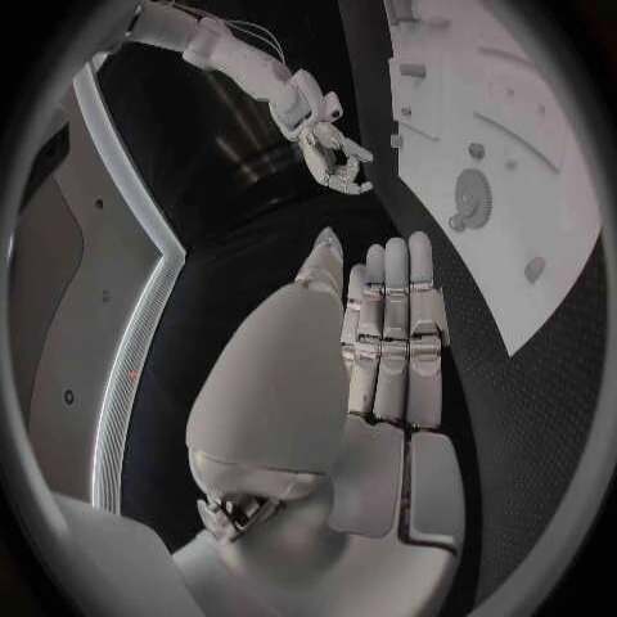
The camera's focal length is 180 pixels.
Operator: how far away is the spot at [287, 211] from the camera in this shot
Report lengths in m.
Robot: Maybe 1.316 m.
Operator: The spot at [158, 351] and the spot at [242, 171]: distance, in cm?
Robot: I get 122.5 cm.
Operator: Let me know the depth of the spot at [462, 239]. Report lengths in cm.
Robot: Approximately 19.5 cm.
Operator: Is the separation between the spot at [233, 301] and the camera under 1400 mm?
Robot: yep
